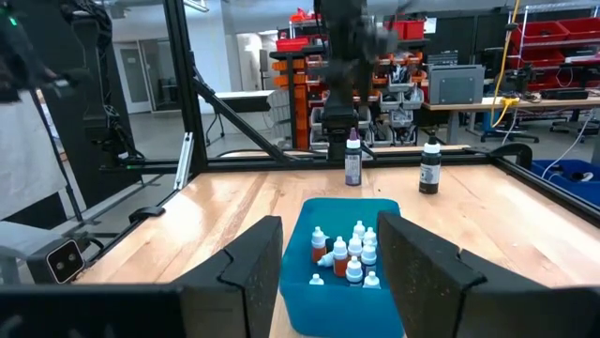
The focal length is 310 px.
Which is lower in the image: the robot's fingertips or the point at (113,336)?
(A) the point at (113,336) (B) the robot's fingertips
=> A
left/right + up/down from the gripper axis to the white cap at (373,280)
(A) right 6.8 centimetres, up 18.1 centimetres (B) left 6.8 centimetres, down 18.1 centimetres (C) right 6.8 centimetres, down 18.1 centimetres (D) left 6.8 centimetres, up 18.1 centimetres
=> C
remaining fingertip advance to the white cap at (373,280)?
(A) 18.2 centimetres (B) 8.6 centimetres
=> A
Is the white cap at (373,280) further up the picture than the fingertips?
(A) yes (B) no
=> B
